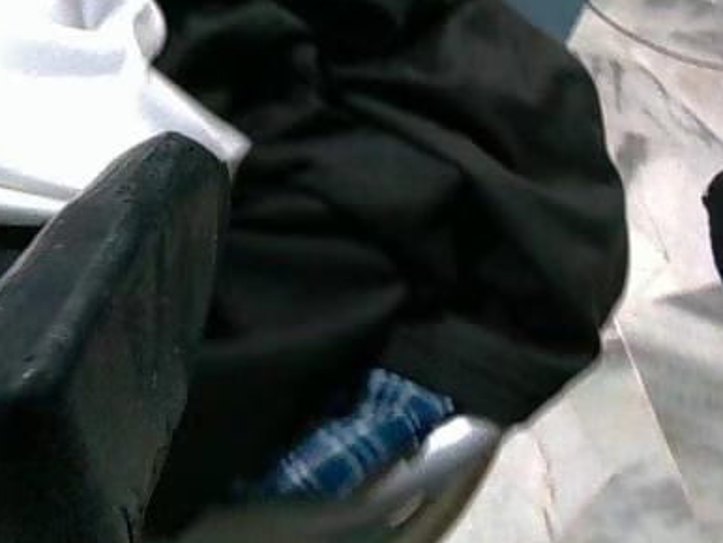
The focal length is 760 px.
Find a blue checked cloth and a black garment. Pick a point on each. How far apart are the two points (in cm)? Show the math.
Blue checked cloth: pixel (398, 412), depth: about 24.7 cm
Black garment: pixel (426, 225), depth: about 27.2 cm
Gap across the image: about 6.0 cm
Depth gap = 27.2 - 24.7 = 2.5 cm
Distance = sqrt(gap across the image^2 + depth gap^2) = sqrt(6.0^2 + 2.5^2) = 6.5 cm
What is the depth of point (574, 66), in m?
0.387
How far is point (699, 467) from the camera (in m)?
0.908
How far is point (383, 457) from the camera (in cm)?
24.2
